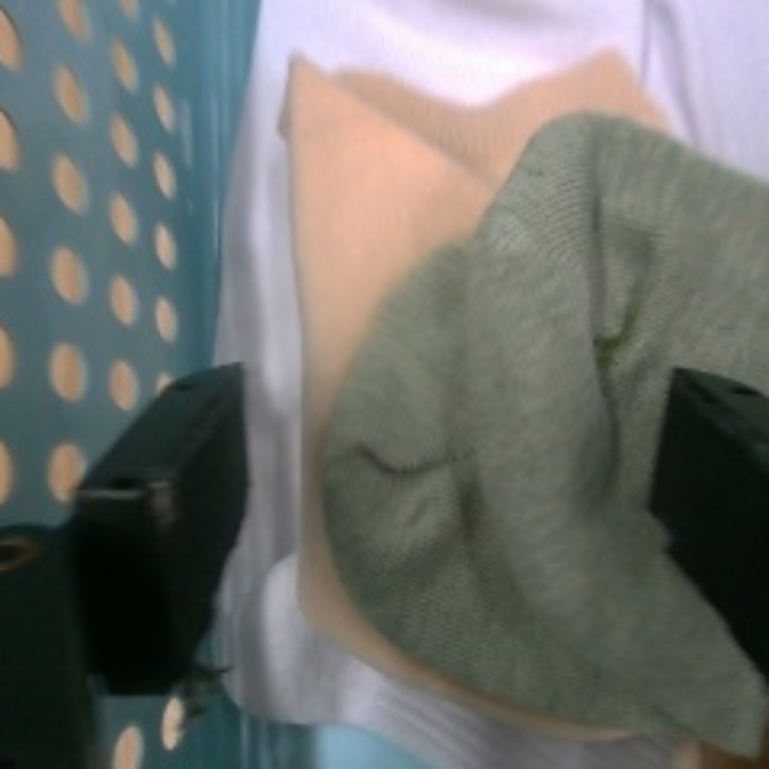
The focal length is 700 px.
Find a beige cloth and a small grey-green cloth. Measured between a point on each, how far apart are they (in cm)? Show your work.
Beige cloth: pixel (405, 155), depth ≈ 11.8 cm
Small grey-green cloth: pixel (645, 264), depth ≈ 10.1 cm
Gap in the image plane ≈ 4.0 cm
Depth gap = 11.8 - 10.1 = 1.7 cm
Distance = √(gap in the image plane² + depth gap²) = √(4.0² + 1.7²) = 4.3 cm
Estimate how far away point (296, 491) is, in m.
0.136
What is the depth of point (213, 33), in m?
0.160
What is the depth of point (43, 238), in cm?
10.1
